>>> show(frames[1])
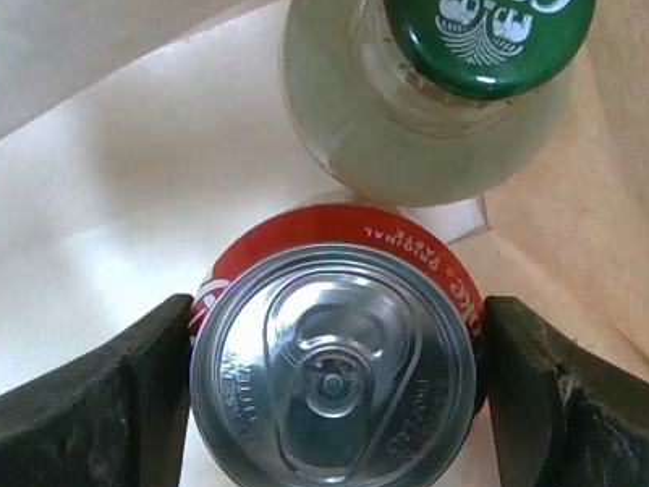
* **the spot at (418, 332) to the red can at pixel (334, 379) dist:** 1.8 centimeters.
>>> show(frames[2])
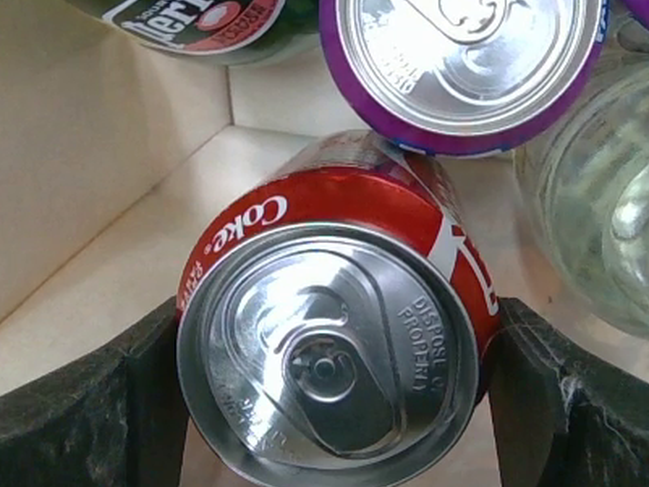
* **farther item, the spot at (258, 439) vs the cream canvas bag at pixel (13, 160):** The cream canvas bag at pixel (13, 160).
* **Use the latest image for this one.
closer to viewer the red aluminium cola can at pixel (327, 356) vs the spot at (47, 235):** The red aluminium cola can at pixel (327, 356).
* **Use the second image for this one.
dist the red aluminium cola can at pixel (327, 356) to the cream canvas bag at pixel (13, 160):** 10.6 centimeters.
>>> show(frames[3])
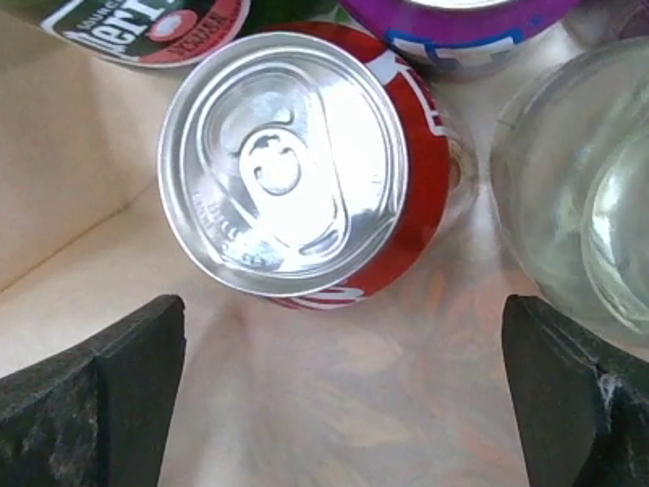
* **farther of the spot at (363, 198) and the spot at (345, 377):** The spot at (345, 377).
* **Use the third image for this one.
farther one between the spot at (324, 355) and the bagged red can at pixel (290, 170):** The spot at (324, 355).
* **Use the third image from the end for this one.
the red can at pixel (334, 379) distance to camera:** 11.8 centimeters.
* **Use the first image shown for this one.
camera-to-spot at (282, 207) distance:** 24.8 centimeters.
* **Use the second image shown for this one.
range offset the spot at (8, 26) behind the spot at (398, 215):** 4.7 centimeters.
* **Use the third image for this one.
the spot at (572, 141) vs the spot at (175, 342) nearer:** The spot at (572, 141).
